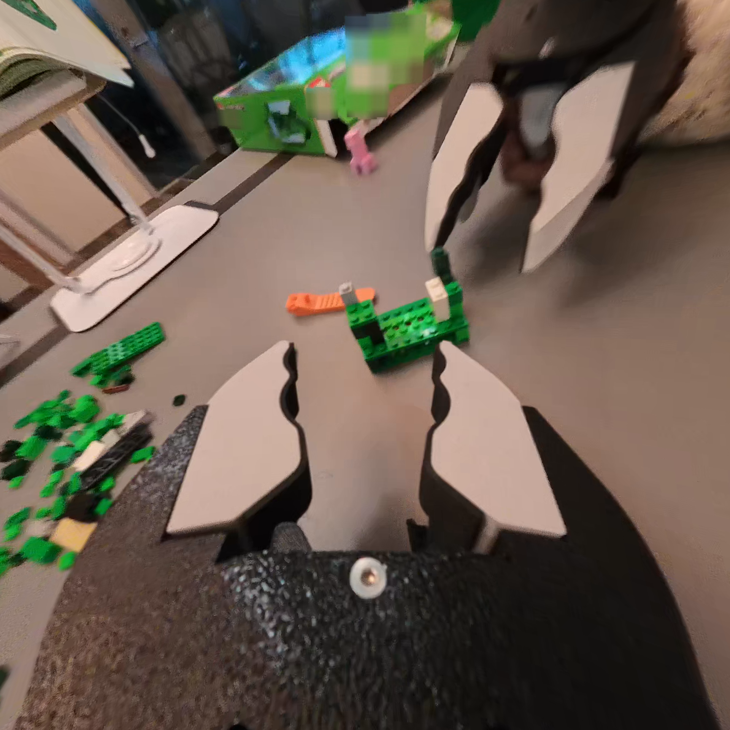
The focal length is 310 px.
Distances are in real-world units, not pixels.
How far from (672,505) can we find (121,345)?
0.398 meters

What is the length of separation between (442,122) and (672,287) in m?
0.160

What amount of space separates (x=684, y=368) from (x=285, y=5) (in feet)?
13.948

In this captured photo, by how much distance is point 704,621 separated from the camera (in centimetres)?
10.1

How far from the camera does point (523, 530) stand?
0.198 ft

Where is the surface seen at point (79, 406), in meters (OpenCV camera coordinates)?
(-0.239, 0.034, 0.256)

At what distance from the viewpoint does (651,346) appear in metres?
0.154

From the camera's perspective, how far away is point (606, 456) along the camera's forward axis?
0.135 m

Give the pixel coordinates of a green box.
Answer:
[300, 107]

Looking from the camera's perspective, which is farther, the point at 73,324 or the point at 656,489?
the point at 73,324

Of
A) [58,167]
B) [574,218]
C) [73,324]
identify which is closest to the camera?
[574,218]

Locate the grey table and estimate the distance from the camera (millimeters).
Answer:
[276, 245], 330 millimeters

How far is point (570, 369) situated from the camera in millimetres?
161

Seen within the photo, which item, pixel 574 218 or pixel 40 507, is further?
pixel 40 507

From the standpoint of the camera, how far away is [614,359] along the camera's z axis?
6.17 inches

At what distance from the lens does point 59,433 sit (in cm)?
25.8

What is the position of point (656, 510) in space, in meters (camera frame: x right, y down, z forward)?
(0.114, 0.057, 0.120)

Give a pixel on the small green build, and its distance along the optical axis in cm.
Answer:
[408,327], 18.8 cm

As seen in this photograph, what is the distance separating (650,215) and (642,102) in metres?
0.093

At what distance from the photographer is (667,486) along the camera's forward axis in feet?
0.404
